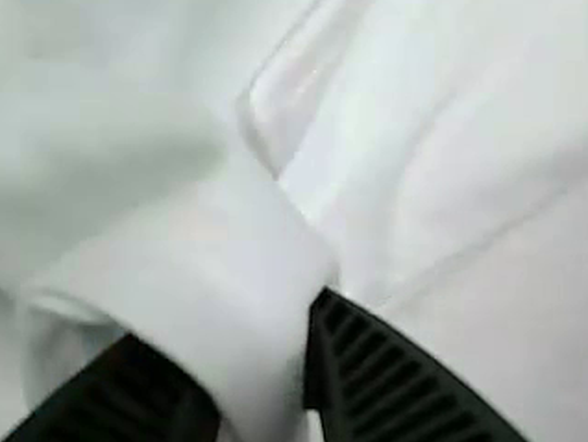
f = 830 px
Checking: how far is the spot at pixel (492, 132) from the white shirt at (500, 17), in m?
0.028 m.
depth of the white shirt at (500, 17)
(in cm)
19.9 cm.
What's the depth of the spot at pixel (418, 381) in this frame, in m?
0.094 m.
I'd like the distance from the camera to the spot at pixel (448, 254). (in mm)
211 mm.
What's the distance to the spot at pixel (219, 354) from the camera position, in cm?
10.4 cm.
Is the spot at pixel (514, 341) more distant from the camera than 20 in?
No.
